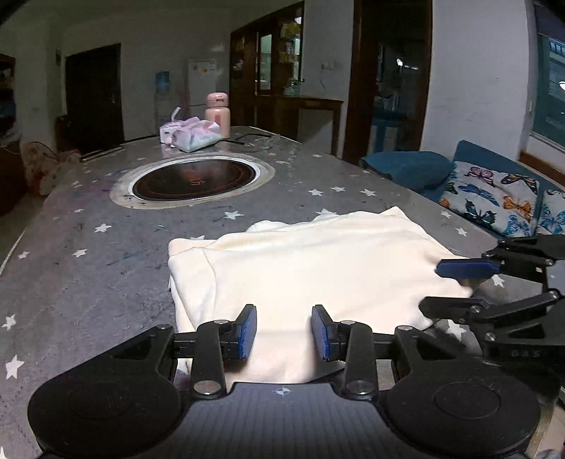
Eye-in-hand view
[INFO] the pink bottle at (217,113) range from camera: 27 inches.
[INFO] the cream garment at (311,268) range from camera: 8 inches.
[INFO] the round hob at (192,178) range from camera: 18 inches.
[INFO] the spot at pixel (202,99) range from camera: 147 inches.
[INFO] the tissue pack at (192,134) range from camera: 24 inches.
[INFO] the spot at pixel (355,368) range from camera: 3 inches.
[INFO] lens-to-starred grey desk at (88,268) distance: 9 inches.
[INFO] the spot at pixel (168,305) depth value: 8 inches.
